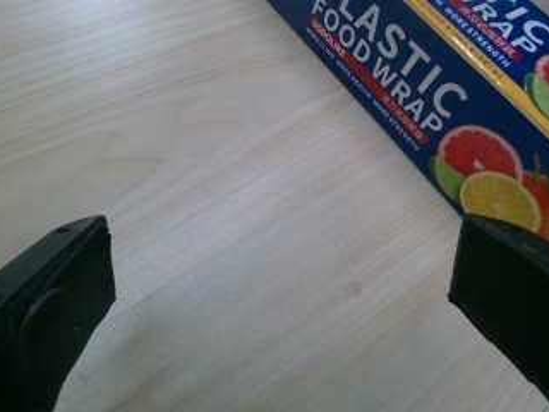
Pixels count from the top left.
Measure how far the spot at (530, 72) and the box seen at (484, 112) are from each other.
[A] 0.019 m
[B] 0.030 m
A
Estimate how far from the lens the box seen at (484, 112) is.
[A] 0.140 m
[B] 0.064 m
[C] 0.305 m
A
At what distance from the camera does the spot at (254, 72) appear?
[A] 0.181 m
[B] 0.387 m
A
For the spot at (105, 347) and the spot at (479, 356), whose distance to the camera is larger?
[A] the spot at (479, 356)
[B] the spot at (105, 347)
A
Given 0.24 m, is the spot at (179, 98) nearer the camera than that?
[A] No
[B] Yes
B
Need depth of the spot at (93, 67) from the camera.
[A] 0.058 m
[B] 0.098 m
[C] 0.163 m
C
Tell me how far it is between the spot at (105, 347) and the spot at (479, 356).
[A] 0.135 m
[B] 0.386 m
[C] 0.228 m
A
When you look at this picture and think about how far things are from the camera, which would you say is nearer, the spot at (67, 244) or the spot at (530, 72)?
[A] the spot at (67, 244)
[B] the spot at (530, 72)
A
